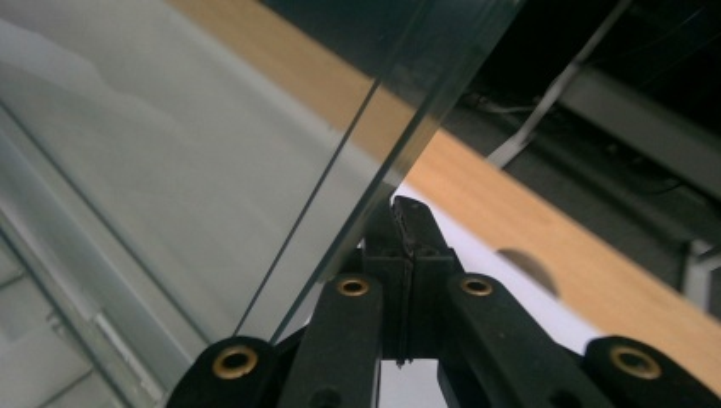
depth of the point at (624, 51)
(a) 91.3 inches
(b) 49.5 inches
b
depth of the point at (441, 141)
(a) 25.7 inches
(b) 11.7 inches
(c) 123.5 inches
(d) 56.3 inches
b
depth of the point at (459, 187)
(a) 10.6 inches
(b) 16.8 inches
a
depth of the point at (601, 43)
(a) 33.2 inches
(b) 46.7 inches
b
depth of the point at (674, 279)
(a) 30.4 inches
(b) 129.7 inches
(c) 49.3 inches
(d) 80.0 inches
c
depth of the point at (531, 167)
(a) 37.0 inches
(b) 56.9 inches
b
